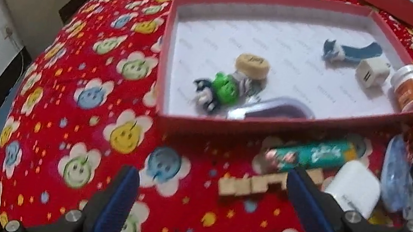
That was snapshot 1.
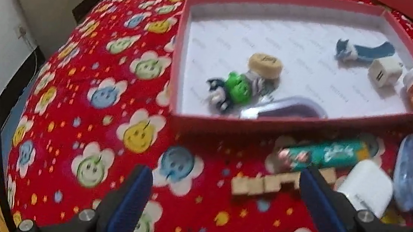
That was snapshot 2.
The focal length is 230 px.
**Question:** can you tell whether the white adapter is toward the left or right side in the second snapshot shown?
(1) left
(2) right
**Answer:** 2

